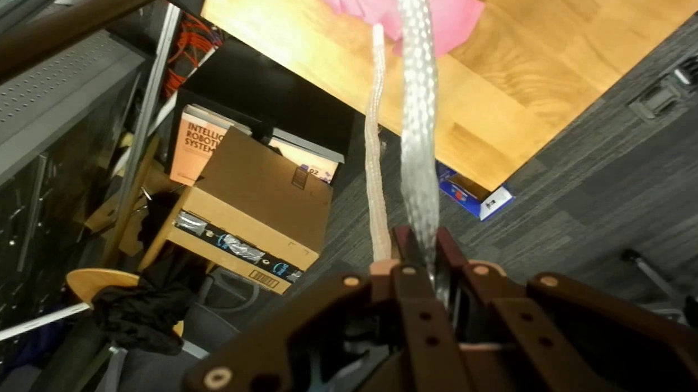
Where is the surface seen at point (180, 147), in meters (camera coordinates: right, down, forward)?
(-0.480, -0.138, 1.169)

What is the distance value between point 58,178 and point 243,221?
0.74 metres

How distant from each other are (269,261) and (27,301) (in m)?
1.36

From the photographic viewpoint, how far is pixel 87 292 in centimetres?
119.7

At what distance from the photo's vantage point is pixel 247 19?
592mm

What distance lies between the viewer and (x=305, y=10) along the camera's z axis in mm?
575

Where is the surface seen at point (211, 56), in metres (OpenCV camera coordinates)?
(-0.418, -0.424, 1.247)

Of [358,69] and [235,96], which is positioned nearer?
[358,69]

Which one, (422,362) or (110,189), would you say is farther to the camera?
(110,189)

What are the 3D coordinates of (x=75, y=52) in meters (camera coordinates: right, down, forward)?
(-0.823, -0.432, 1.234)

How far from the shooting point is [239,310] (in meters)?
2.65

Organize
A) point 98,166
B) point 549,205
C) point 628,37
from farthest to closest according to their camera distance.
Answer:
point 549,205, point 98,166, point 628,37

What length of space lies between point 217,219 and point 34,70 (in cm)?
70.5

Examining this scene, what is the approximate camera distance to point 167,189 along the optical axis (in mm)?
1741

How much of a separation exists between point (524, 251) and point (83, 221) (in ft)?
6.90

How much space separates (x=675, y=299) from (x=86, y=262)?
9.093 ft

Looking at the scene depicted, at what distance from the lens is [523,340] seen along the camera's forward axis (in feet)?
0.29

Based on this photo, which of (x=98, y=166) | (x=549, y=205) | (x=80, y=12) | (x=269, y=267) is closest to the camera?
(x=80, y=12)

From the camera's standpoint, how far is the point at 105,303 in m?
1.17

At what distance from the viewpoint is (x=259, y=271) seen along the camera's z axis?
1032mm

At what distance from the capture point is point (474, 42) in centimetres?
57.7

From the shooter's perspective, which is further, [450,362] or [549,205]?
[549,205]

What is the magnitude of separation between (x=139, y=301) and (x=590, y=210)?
1810 millimetres
